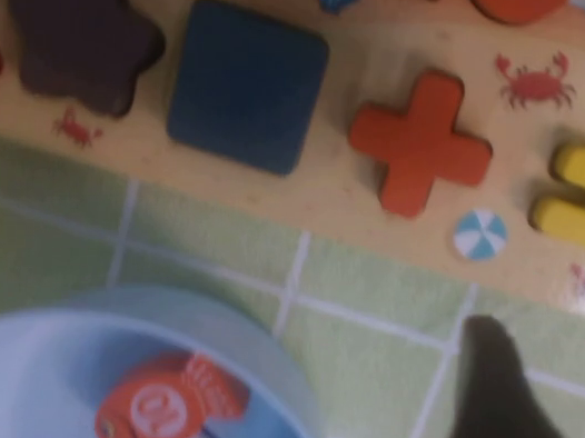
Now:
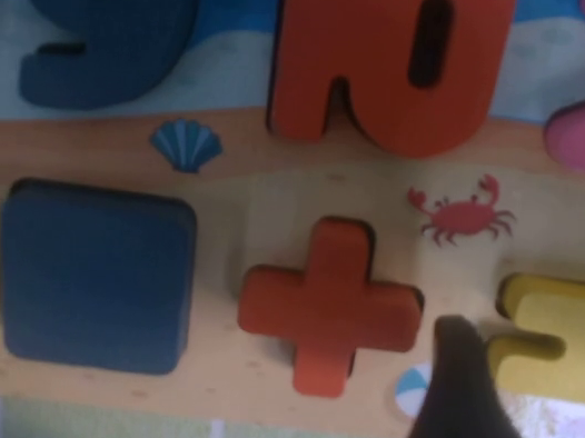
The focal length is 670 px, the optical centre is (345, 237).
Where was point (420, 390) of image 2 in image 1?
[476, 233]
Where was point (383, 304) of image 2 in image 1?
[463, 143]
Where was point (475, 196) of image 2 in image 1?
[548, 68]
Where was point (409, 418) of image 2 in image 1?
[462, 257]
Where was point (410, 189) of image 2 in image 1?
[499, 55]
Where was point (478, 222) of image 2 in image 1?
[547, 91]
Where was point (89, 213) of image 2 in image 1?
[254, 30]
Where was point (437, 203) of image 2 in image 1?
[517, 71]
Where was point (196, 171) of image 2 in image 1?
[337, 13]
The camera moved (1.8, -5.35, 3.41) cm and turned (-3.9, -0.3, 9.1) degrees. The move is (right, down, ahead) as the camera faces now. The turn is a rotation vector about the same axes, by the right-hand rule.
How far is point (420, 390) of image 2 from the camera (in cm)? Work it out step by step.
In image 1: (476, 233)
Lens distortion: small
Without the rotation = (476, 233) rotated by (3.9, 0.3, -9.1) degrees = (474, 166)
Shift in y = 166 - 390 = -224 px
Pixels from centre = 166 - 237 = -71 px
Depth = (focal length * move down - pixels from centre * move ahead) / shift = (670 * (-5.35) - (-71) * 3.41) / (-224) = (-3584.5 - (-242.11)) / (-224) = -3342.39 / (-224) = 14.9 cm
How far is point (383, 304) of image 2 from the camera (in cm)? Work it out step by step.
In image 1: (463, 143)
Lens distortion: small
Without the rotation = (463, 143) rotated by (3.9, 0.3, -9.1) degrees = (448, 78)
Shift in y = 78 - 304 = -226 px
Pixels from centre = 78 - 237 = -159 px
Depth = (focal length * move down - pixels from centre * move ahead) / shift = (670 * (-5.35) - (-159) * 3.41) / (-226) = (-3584.5 - (-542.19)) / (-226) = -3042.31 / (-226) = 13.5 cm
